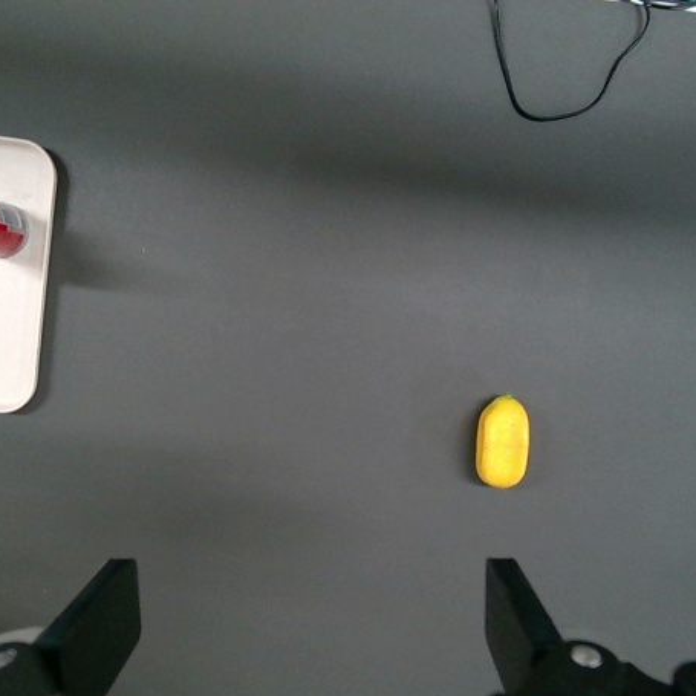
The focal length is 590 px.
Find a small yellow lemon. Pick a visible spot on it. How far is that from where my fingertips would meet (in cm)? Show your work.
Where the fingertips would meet: at (305, 570), depth ~ 15.5 cm
Small yellow lemon: at (502, 441), depth ~ 53.7 cm
Forward = object depth - fingertip depth = 53.7 - 15.5 = 38.2 cm
Right of the fingertips ~ 15.5 cm
Down from the fingertips ~ 1.4 cm
Straight-line distance = sqrt(forward**2 + right**2 + down**2) = sqrt(38.2**2 + 15.5**2 + 1.4**2) = 41.2 cm
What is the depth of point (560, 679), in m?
0.09
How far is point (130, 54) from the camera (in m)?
0.56
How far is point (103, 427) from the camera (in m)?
0.59
